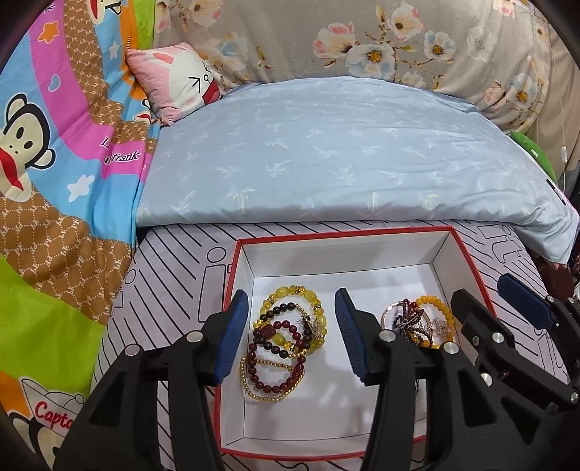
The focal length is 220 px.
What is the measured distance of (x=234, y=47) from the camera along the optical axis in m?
0.66

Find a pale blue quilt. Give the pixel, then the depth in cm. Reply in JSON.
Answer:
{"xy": [326, 152], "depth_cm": 36.7}

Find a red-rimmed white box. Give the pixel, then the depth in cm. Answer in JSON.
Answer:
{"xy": [468, 262], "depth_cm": 16.8}

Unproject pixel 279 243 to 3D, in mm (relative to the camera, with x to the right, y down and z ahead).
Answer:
(-10, 7, 210)

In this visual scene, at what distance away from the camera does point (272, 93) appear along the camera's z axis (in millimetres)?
707

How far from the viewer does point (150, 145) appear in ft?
1.49

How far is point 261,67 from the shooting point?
75.6 centimetres

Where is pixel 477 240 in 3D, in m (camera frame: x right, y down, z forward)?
(0.285, 0.008, 0.250)

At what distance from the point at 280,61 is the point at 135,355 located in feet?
3.37

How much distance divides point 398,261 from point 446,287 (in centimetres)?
6.9

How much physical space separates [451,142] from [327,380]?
58.1cm

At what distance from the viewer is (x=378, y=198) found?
0.907ft

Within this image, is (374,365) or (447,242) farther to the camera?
(447,242)

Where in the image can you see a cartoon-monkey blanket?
(65, 163)

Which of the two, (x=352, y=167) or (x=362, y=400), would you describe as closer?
(x=362, y=400)

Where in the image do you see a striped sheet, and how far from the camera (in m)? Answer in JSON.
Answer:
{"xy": [174, 268], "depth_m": 0.267}

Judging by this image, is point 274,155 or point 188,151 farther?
point 188,151

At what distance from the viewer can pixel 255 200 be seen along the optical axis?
0.29 metres

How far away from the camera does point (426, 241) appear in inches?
8.32

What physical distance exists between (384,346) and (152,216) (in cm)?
34.9

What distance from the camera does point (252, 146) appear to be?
0.40 m
